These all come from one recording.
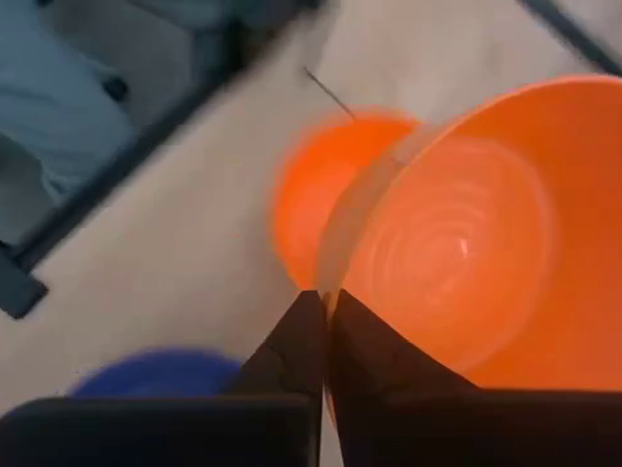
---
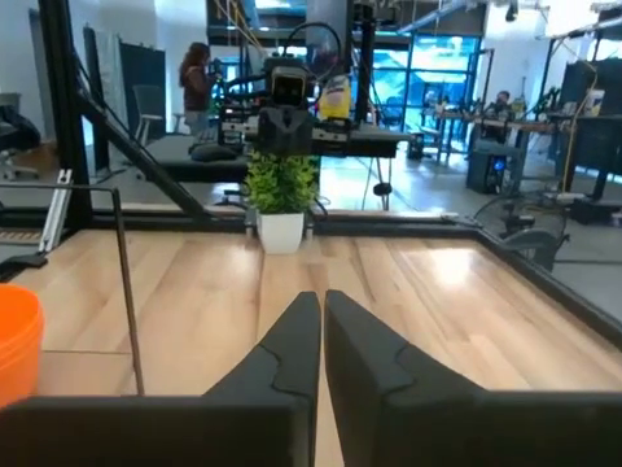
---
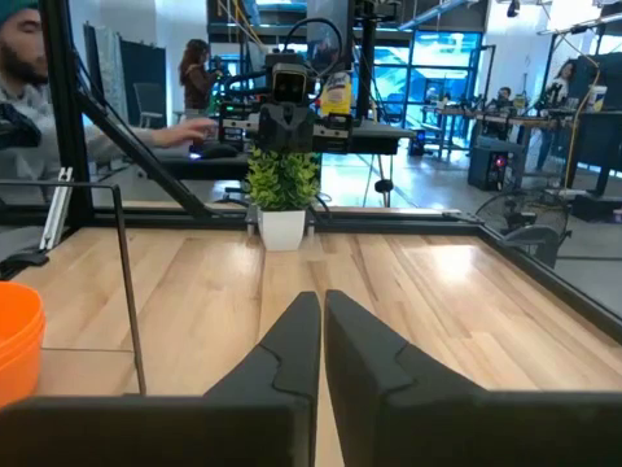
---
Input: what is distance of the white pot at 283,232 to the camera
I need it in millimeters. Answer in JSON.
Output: {"answer_mm": 680}
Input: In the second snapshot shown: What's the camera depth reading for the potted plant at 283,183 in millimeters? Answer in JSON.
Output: {"answer_mm": 660}
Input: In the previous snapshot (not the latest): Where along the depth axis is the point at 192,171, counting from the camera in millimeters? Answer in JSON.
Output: {"answer_mm": 1133}
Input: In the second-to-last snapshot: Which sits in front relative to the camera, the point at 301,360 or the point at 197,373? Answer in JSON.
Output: {"answer": "point at 301,360"}
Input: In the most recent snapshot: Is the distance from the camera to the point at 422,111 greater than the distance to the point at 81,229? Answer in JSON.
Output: {"answer": true}
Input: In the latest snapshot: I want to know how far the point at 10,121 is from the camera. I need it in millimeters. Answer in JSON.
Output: {"answer_mm": 829}
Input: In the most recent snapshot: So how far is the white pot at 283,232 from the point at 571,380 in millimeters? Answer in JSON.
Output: {"answer_mm": 422}
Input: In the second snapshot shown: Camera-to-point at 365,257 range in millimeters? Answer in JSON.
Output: {"answer_mm": 710}
